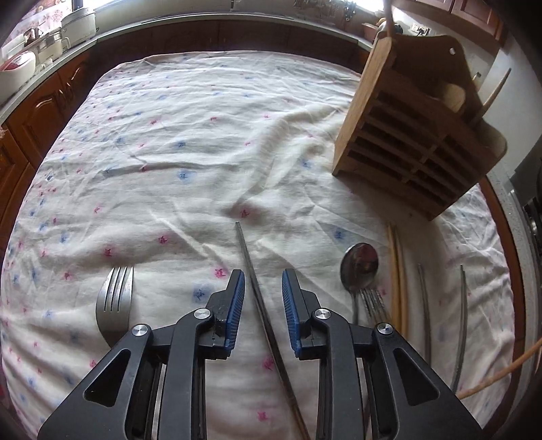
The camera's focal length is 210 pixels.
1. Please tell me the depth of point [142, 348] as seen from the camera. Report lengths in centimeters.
Somewhere near 5.4 centimeters.
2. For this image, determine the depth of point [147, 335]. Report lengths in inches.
2.4 inches, roughly.
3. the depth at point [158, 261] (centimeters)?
About 12.8 centimeters from the camera.
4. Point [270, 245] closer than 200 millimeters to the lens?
yes
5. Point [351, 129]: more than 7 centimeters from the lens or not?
yes
